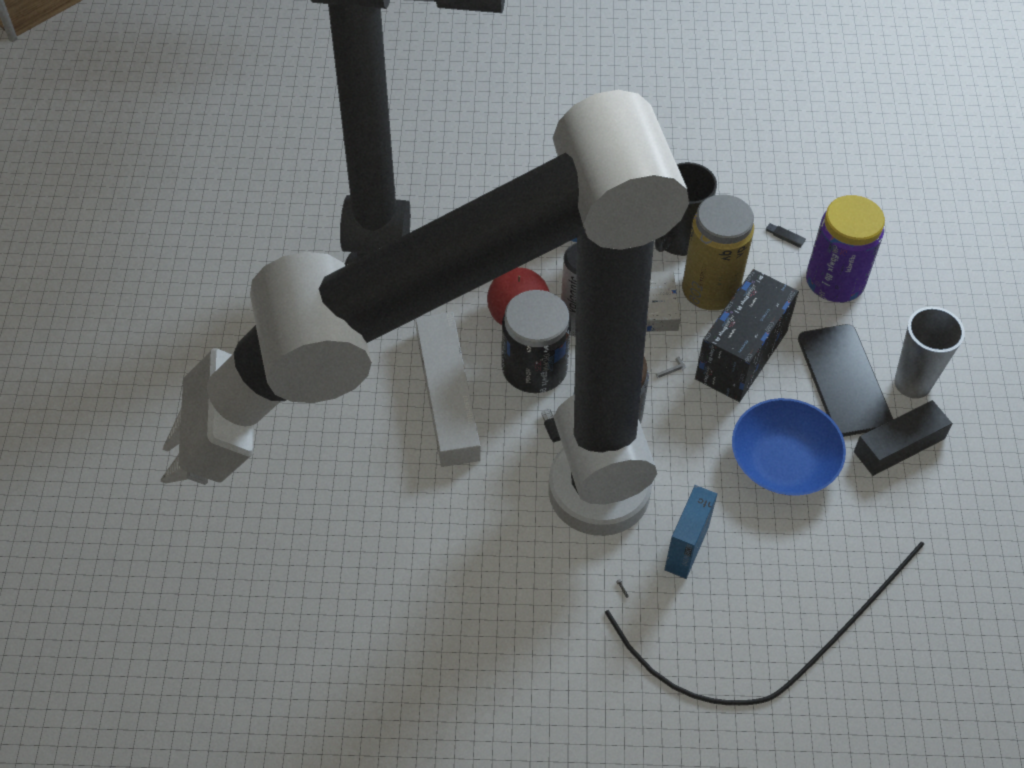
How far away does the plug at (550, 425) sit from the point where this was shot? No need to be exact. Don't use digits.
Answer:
six feet
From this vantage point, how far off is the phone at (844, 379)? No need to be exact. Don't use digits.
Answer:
six feet
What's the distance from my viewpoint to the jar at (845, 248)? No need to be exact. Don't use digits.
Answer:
six feet
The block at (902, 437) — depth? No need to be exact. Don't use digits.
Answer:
six feet
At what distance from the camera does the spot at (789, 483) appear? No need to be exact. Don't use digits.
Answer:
six feet
